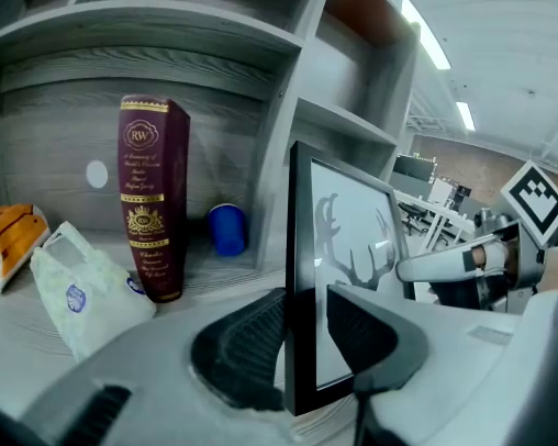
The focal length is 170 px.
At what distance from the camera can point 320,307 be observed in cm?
11.4

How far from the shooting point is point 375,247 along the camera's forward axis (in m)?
0.141

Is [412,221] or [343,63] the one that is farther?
[412,221]

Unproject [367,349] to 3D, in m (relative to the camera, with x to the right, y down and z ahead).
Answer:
(0.043, 0.067, 0.068)

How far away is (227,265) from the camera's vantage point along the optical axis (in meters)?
0.278

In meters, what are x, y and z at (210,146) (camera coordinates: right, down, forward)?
(-0.128, -0.136, 0.277)

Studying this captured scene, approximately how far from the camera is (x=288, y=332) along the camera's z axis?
0.108m

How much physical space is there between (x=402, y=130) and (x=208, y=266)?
1.501 ft

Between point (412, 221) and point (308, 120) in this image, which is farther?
point (412, 221)

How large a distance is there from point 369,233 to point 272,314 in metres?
0.111

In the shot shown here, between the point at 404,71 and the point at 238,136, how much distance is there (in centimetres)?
39.7

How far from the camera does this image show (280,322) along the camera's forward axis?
0.102 m

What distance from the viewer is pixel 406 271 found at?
0.138 m

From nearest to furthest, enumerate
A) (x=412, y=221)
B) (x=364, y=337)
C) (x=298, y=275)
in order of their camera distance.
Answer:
(x=364, y=337), (x=298, y=275), (x=412, y=221)

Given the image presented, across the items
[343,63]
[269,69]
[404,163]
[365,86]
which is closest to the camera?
[269,69]

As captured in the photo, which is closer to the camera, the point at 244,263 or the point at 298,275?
the point at 298,275

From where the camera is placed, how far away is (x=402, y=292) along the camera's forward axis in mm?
142

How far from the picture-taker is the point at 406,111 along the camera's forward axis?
0.240 m

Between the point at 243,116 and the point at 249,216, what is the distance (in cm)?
18.6

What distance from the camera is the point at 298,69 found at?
6.04 inches

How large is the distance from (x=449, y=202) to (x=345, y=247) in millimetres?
2488

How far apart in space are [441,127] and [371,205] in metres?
4.994

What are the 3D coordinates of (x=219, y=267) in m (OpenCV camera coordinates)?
(-0.099, 0.073, 0.269)
